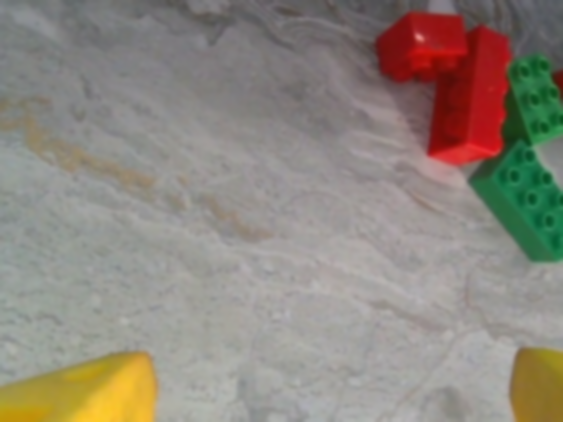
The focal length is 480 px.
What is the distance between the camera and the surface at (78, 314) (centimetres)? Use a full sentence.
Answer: From the viewpoint of this photo, the surface at (78, 314) is 18.8 cm away.
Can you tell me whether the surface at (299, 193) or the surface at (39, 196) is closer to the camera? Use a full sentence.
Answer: The surface at (299, 193) and the surface at (39, 196) differ in depth, and the closer of them is the surface at (39, 196).
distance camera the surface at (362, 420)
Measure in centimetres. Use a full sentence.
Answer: From the lens, the surface at (362, 420) is about 22.0 cm away.
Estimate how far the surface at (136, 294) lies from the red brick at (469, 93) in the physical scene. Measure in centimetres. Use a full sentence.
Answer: The direct distance between the red brick at (469, 93) and the surface at (136, 294) works out to 17.4 cm.
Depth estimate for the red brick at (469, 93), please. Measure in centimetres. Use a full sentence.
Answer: In camera coordinates, the red brick at (469, 93) has a depth of 22.2 cm.
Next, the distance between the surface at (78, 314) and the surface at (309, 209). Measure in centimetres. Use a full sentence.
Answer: The vector from the surface at (78, 314) to the surface at (309, 209) has a length of 10.3 cm.
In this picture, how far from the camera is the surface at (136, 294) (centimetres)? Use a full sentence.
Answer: From the viewpoint of this photo, the surface at (136, 294) is 19.5 cm away.
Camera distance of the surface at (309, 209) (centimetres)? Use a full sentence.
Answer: The surface at (309, 209) sits 22.2 cm from the camera.
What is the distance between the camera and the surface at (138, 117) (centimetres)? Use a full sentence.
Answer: The z-distance from the camera to the surface at (138, 117) is 20.2 cm.
